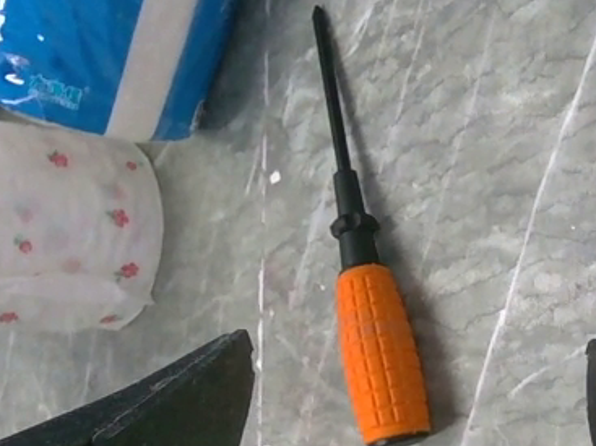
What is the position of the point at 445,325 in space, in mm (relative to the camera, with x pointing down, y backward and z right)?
(36, -243, 52)

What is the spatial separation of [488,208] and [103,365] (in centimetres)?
30.1

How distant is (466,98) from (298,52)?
4.08 inches

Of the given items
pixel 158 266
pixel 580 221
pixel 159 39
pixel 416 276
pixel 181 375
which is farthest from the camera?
pixel 158 266

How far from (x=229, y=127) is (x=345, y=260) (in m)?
0.127

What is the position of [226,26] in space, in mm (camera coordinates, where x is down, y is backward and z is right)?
(-91, -347, -31)

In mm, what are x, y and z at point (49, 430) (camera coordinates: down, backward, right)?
(28, -101, -33)

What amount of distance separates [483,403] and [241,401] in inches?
4.37

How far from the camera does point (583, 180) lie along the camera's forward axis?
0.204 metres

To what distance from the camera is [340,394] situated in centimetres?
28.4

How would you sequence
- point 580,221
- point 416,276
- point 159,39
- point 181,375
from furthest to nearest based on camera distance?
1. point 159,39
2. point 416,276
3. point 580,221
4. point 181,375

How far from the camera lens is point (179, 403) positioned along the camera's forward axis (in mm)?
115

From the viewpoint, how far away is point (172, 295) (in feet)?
1.295

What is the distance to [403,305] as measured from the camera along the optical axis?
259 millimetres

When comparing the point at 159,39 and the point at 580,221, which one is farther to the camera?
the point at 159,39

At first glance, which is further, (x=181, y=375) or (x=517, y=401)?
(x=517, y=401)

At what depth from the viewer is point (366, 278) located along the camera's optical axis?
0.819 ft

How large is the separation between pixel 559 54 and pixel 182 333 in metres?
0.247

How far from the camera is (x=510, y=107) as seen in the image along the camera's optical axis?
22.8 centimetres

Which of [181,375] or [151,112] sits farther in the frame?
[151,112]

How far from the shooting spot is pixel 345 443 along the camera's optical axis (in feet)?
0.916

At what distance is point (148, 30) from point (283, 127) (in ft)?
0.220

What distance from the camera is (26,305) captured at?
1.240 ft
